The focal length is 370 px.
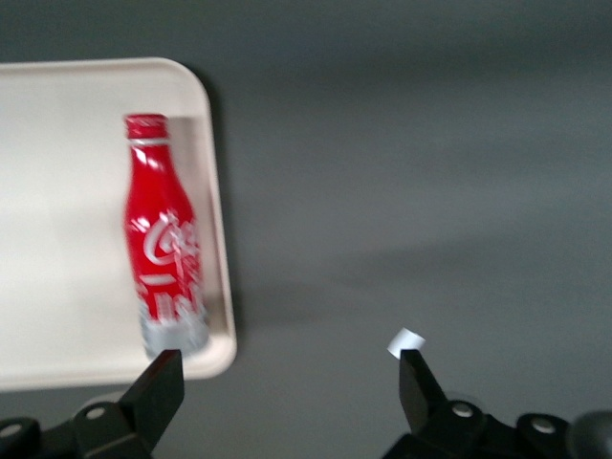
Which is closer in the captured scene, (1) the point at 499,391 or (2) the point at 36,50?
(2) the point at 36,50

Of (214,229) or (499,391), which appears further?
(499,391)

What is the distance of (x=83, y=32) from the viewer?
0.27m

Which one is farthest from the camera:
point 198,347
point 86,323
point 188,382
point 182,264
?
point 188,382

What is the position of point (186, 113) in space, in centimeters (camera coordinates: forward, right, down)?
(28.6, -9.6, -9.1)

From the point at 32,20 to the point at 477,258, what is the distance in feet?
1.31

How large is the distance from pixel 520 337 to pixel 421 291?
112 millimetres

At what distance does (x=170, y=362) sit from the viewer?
0.13 m

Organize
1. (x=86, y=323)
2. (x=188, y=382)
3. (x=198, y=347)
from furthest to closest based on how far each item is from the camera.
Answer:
(x=188, y=382) → (x=86, y=323) → (x=198, y=347)

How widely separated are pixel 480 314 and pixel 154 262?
0.29 m

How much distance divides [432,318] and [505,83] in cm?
21.0

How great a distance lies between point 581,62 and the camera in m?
0.29

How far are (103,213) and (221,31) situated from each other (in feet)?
0.57

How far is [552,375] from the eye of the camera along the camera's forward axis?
1.180ft

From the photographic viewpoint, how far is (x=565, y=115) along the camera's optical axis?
0.988 feet

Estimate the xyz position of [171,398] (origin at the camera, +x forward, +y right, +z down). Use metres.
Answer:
(0.130, -0.049, 0.060)

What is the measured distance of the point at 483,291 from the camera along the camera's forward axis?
1.100 feet

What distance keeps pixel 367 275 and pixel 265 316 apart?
0.325 ft

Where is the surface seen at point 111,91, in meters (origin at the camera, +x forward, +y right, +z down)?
(0.280, -0.153, -0.107)

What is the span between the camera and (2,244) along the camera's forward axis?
0.30 m

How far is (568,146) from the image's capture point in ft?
1.01

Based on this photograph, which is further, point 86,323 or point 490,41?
point 86,323

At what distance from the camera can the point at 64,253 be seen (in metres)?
0.31
